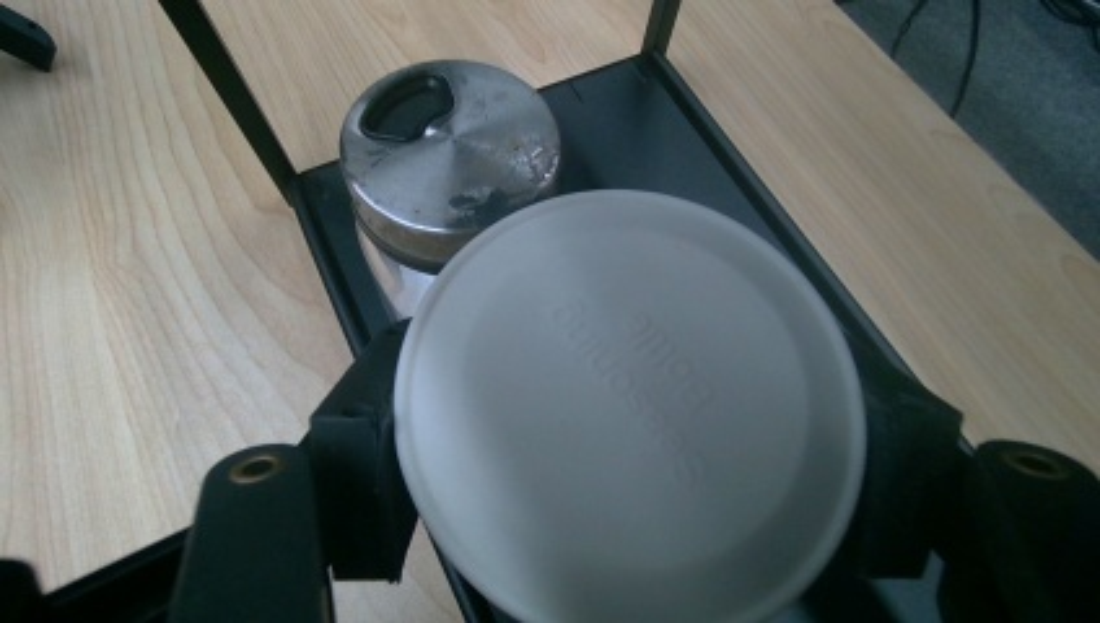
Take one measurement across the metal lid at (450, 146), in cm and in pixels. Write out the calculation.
Real size: about 5.3 cm
Endpoints: (356, 211), (534, 89)
Apparent size = sqrt((534 - 356)^2 + (211 - 89)^2) = 216 px
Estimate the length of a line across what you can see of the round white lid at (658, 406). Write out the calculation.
Real size: about 6.1 cm
Endpoints: (395, 406), (862, 406)
Apparent size = 862 - 395 = 467 px
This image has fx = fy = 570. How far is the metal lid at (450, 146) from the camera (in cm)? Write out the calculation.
Depth = focal length * real size / apparent size = 570 * 5.3 / 216 = 14.0 cm
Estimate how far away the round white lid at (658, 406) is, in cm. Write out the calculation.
Depth = focal length * real size / apparent size = 570 * 6.1 / 467 = 7.4 cm
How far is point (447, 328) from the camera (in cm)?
7.8
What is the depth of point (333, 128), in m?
0.277
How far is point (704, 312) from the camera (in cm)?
7.9
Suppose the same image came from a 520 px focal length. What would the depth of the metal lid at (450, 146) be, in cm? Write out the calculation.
Depth = focal length * real size / apparent size = 520 * 5.3 / 216 = 12.8 cm
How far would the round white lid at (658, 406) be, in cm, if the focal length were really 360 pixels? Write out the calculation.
Depth = focal length * real size / apparent size = 360 * 6.1 / 467 = 4.7 cm
